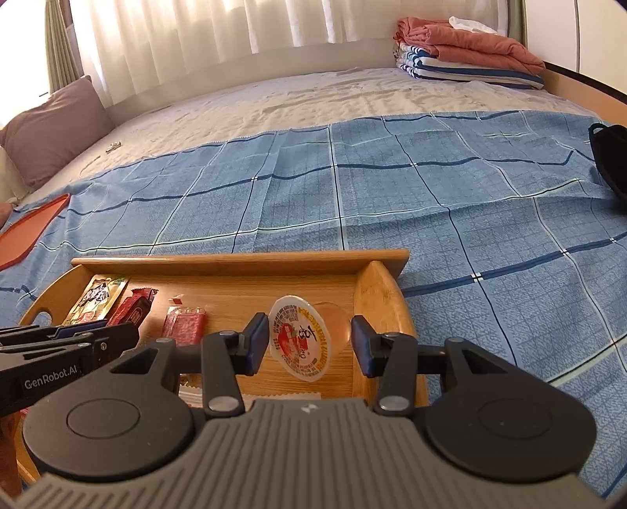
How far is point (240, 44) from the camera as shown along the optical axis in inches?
41.81

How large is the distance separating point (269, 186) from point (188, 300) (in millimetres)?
186

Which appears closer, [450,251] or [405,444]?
[405,444]

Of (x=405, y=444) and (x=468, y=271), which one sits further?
(x=468, y=271)

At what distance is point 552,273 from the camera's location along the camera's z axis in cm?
18.9

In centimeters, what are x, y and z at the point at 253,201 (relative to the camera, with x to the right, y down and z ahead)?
(-6.8, -5.9, 34.2)

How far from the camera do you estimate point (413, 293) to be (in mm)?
213

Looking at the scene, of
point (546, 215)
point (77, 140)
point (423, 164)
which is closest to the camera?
point (546, 215)

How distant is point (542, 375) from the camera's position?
0.444 ft

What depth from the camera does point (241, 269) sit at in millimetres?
239

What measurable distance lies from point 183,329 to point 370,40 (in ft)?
4.481

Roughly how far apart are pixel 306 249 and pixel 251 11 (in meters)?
1.284

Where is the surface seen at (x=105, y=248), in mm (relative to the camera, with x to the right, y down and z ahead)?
(-276, -3, 323)

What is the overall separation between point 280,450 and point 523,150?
504mm

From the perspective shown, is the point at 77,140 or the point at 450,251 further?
the point at 77,140

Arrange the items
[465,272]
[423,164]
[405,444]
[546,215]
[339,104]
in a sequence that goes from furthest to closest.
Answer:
[339,104]
[423,164]
[546,215]
[465,272]
[405,444]

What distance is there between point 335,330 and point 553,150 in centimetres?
47.7

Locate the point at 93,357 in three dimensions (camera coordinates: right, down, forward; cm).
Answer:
(-11.1, 5.5, 11.2)

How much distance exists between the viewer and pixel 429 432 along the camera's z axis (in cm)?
4.6

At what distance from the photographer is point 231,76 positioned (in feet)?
3.856

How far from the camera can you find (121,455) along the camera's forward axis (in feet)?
0.112

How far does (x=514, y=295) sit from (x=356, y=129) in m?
0.392

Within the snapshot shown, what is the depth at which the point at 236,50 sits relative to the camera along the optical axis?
3.554 feet
